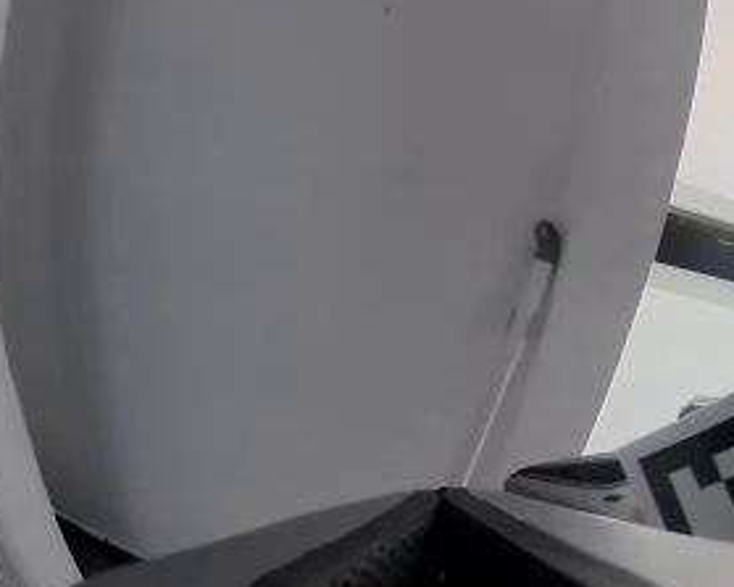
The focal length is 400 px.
the spot at (88, 182) or the spot at (698, 485) nearer to camera
A) the spot at (698, 485)
B) the spot at (88, 182)
A) the spot at (698, 485)
i need the depth for the handle at (535, 288)
A) 17.4 cm
B) 36.1 cm
B) 36.1 cm
What distance separates the spot at (545, 361) from the camera?
A) 37.5 cm
B) 74.6 cm
A) 37.5 cm
